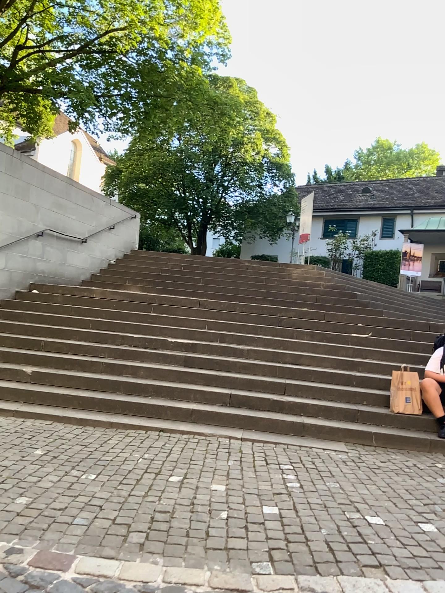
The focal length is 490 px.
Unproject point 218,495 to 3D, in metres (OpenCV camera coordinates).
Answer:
(-0.03, 1.40, 3.34)

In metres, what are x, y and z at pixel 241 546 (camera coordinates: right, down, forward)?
(0.11, 1.41, 2.70)

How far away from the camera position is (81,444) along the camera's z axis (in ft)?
13.8

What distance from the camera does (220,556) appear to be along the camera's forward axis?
2.60m

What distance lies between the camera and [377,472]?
4055 mm

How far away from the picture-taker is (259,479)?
12.1ft

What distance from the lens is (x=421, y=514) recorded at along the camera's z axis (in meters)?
3.29

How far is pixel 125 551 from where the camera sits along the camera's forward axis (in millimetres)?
2562

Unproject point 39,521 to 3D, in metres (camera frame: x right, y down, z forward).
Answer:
(-1.04, 1.32, 2.81)

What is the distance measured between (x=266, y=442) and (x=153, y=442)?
1074mm

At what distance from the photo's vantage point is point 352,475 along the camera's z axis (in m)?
3.94

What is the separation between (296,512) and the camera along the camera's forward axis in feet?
10.4

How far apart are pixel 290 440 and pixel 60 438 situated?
2.14 m

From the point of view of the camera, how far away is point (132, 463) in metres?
3.85
